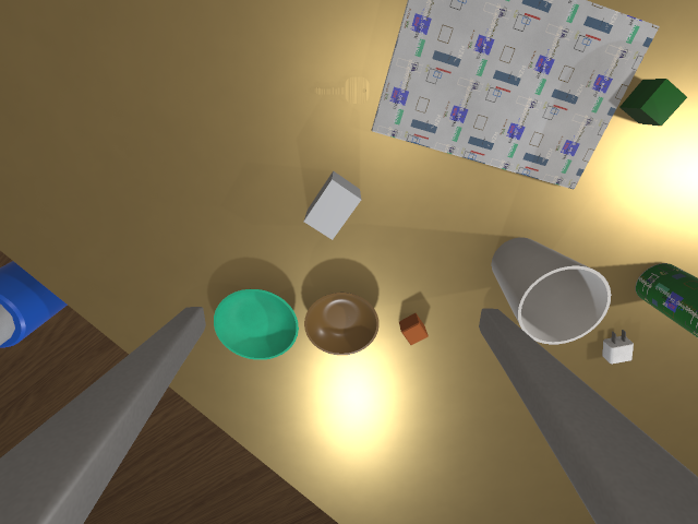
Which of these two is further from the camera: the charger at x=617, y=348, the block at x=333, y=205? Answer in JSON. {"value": "charger"}
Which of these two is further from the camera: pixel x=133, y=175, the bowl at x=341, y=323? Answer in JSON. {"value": "bowl at x=341, y=323"}
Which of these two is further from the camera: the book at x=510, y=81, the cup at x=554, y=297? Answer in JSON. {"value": "cup"}
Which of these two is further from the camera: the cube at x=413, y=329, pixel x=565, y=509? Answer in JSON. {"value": "pixel x=565, y=509"}
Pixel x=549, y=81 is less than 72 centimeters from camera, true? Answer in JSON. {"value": true}
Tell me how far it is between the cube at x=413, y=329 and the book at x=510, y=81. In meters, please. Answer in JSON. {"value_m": 0.290}
